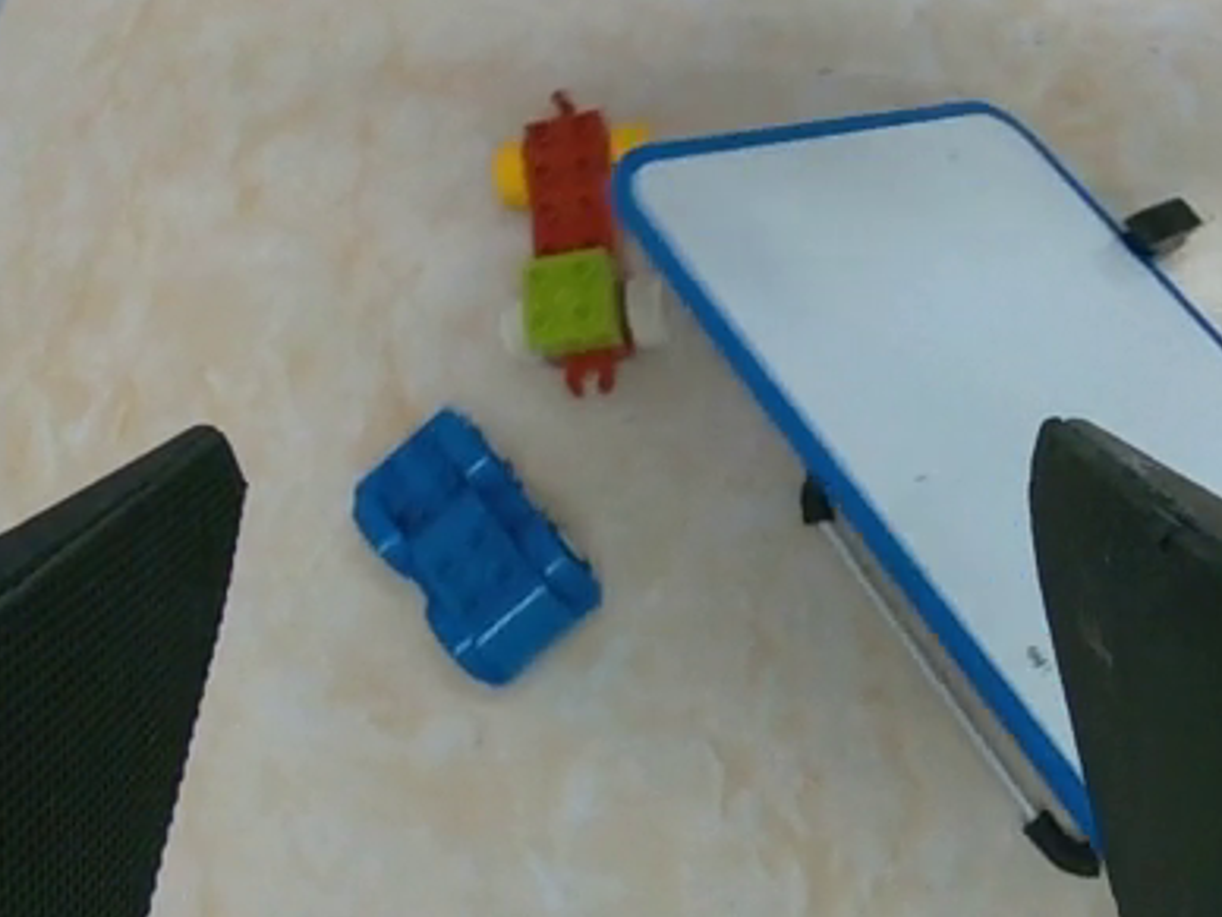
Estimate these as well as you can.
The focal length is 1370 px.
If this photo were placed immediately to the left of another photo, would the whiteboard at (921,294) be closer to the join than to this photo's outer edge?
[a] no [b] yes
b
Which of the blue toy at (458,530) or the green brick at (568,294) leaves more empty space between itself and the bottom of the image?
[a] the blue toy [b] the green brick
b
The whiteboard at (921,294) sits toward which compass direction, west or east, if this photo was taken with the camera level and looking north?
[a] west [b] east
b
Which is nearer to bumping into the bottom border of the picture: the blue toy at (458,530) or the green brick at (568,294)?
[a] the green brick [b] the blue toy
b
